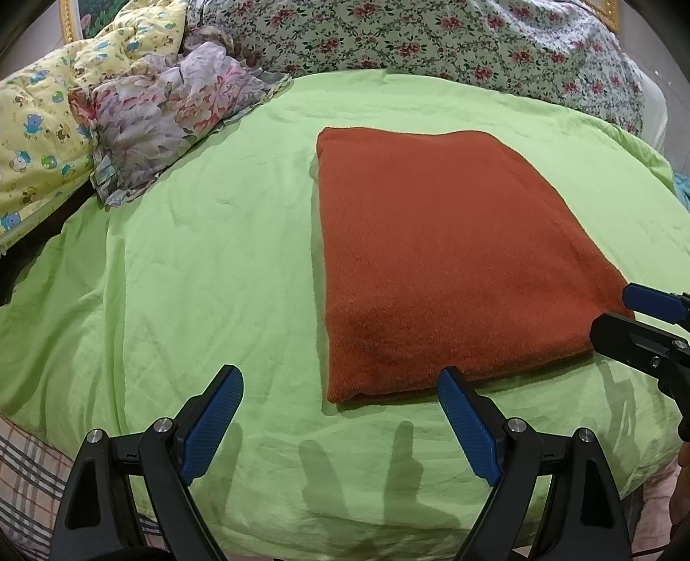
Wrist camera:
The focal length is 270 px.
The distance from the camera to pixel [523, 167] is 24.5 cm.
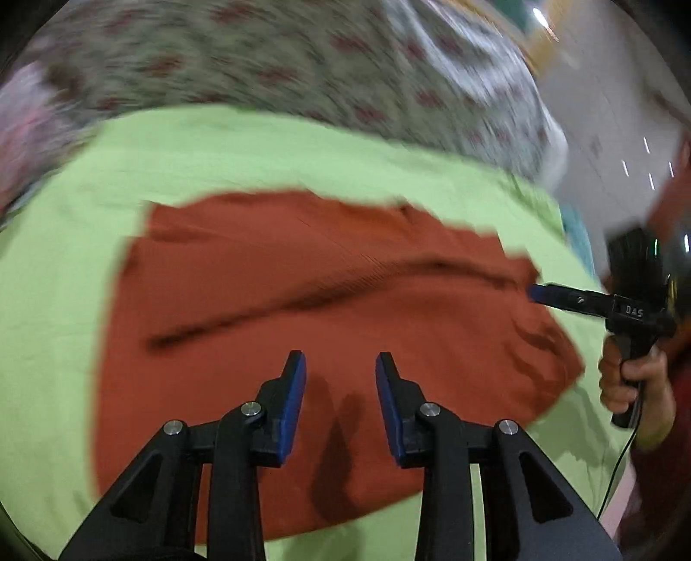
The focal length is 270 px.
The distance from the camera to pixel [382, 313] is 19.4 cm.
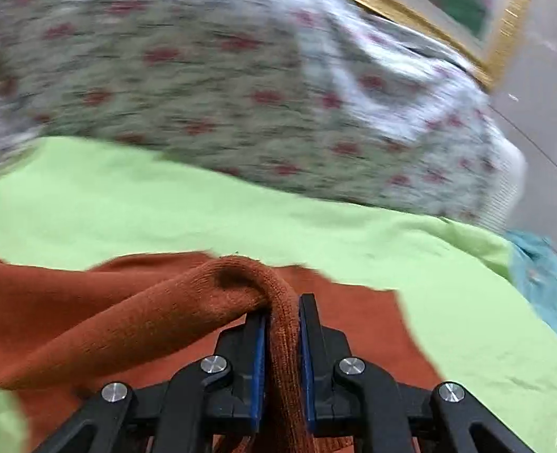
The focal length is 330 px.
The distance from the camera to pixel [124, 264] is 34.6 cm.
